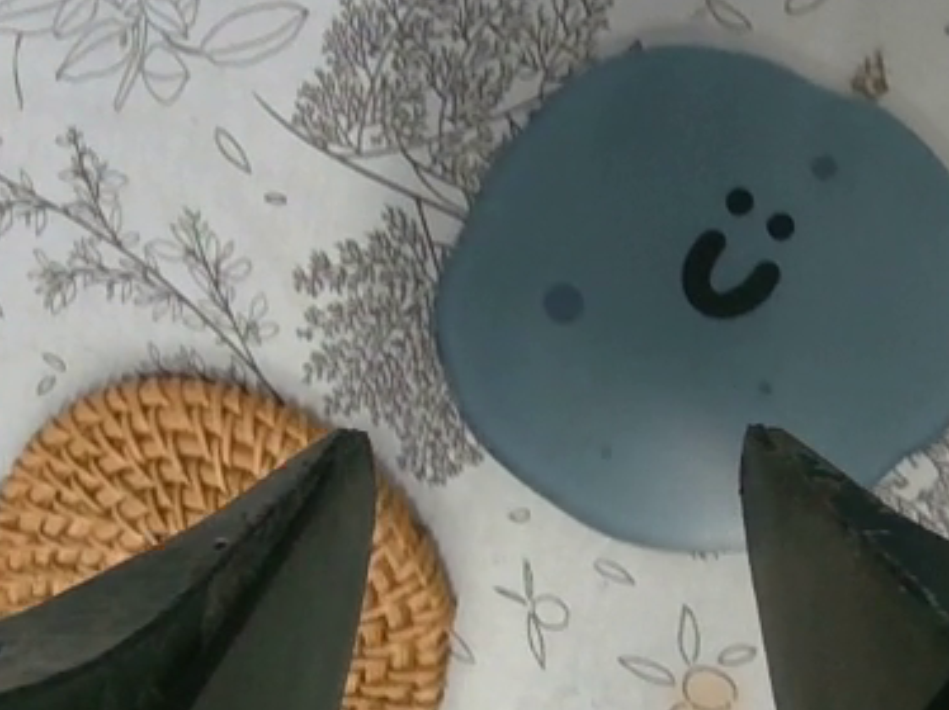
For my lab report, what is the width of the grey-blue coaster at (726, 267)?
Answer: Approximately 0.082 meters
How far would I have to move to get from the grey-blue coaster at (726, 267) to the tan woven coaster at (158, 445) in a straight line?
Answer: Approximately 0.110 meters
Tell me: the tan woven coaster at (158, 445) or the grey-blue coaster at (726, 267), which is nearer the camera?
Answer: The grey-blue coaster
